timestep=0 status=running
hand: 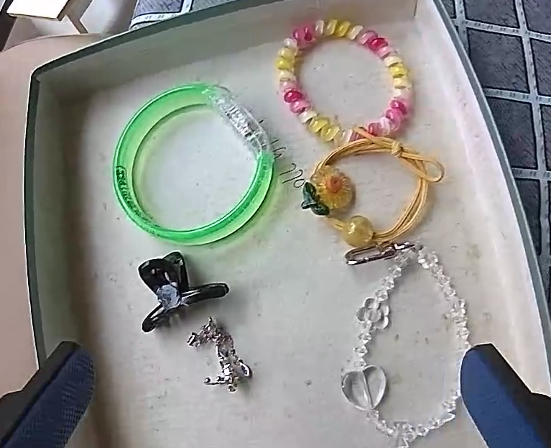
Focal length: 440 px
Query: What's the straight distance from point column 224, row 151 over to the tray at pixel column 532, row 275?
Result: 14.8 centimetres.
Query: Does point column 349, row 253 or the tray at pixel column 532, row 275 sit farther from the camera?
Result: Point column 349, row 253.
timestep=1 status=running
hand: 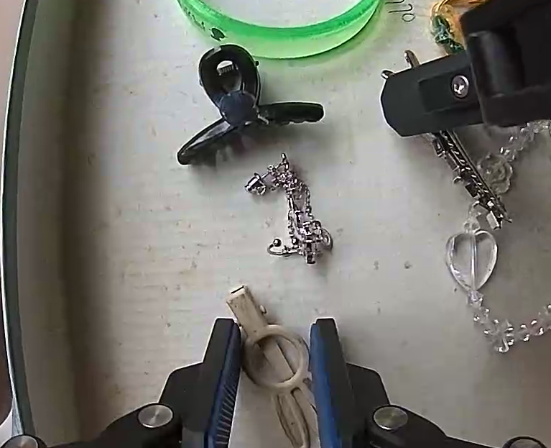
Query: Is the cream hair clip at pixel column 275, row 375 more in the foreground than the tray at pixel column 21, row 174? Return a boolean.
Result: False
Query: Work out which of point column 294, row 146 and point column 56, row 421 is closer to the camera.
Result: Point column 56, row 421.
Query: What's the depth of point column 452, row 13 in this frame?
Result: 13.6 centimetres.
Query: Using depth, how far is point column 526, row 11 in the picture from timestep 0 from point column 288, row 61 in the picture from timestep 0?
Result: 15.0 centimetres.
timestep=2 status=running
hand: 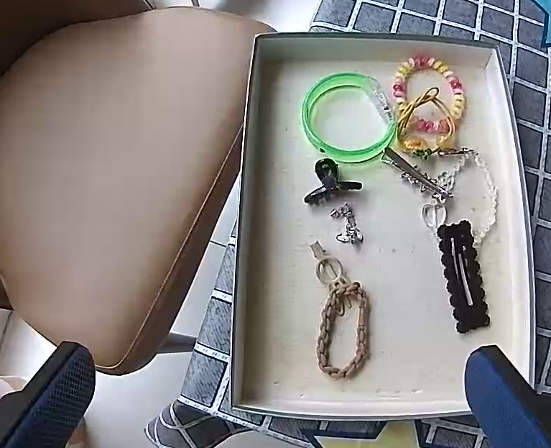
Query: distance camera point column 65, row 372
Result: 9.3 centimetres.
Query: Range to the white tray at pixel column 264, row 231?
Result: 33.7 centimetres.
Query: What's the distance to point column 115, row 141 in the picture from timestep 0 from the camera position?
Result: 22.0 centimetres.
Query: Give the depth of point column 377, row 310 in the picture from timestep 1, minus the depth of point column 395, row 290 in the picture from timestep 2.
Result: -18.2 centimetres.
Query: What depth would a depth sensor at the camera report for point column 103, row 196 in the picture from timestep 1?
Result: 13.2 centimetres.
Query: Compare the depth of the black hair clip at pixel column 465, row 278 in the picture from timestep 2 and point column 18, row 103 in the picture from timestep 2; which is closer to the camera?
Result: The black hair clip at pixel column 465, row 278 in the picture from timestep 2.
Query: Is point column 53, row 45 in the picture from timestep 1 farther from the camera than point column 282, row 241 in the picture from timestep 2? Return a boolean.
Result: False
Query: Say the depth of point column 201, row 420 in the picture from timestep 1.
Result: 7.7 centimetres.
